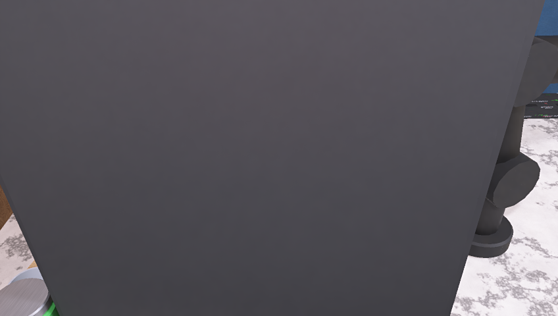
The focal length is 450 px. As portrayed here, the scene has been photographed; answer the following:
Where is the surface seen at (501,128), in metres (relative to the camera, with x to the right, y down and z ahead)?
(0.202, -0.027, 0.413)

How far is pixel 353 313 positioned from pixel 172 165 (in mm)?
293

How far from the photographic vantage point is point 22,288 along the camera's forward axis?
625mm

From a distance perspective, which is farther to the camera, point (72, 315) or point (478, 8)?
point (72, 315)

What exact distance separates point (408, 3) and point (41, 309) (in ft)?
1.895

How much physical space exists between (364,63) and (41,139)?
320mm

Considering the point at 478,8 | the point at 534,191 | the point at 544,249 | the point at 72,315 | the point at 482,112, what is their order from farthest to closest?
the point at 534,191 → the point at 544,249 → the point at 72,315 → the point at 482,112 → the point at 478,8

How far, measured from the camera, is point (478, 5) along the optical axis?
0.352 metres

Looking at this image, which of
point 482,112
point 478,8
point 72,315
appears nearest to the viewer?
point 478,8

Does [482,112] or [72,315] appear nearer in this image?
[482,112]

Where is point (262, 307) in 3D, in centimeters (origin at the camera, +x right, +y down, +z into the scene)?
(-2.0, 18.8, 57.2)

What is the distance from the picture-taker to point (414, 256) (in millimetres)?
505

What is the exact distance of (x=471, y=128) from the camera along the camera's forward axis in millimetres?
412

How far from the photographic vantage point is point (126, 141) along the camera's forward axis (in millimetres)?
444

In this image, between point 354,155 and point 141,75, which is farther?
point 354,155

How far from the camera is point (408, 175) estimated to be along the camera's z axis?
1.460ft

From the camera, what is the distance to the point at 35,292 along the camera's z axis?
0.618m

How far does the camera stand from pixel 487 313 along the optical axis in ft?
2.412

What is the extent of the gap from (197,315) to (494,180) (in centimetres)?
50.7

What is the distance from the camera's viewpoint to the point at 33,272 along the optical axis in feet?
2.379

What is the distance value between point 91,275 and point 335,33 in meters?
0.415

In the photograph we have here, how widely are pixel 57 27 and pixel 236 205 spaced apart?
23.5 centimetres

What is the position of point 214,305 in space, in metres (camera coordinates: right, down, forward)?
(-0.082, 0.186, 0.575)
